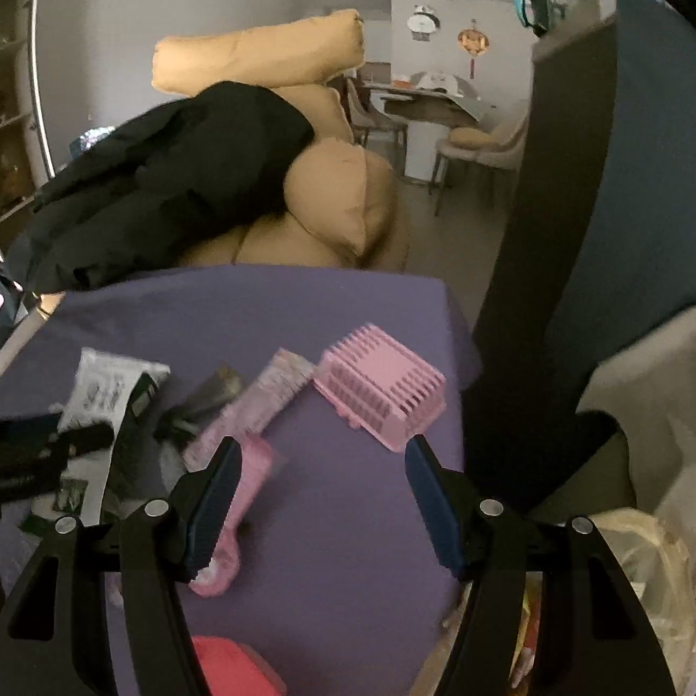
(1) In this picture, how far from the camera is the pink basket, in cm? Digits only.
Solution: 19.9
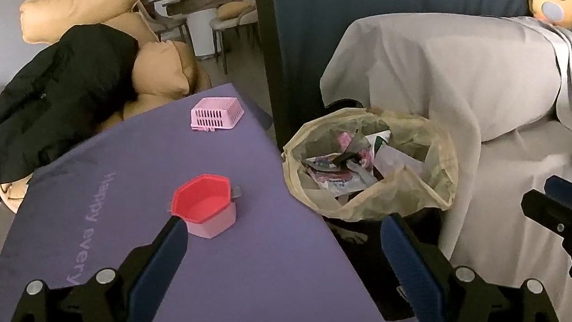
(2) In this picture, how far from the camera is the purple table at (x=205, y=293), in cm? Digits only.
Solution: 21.6
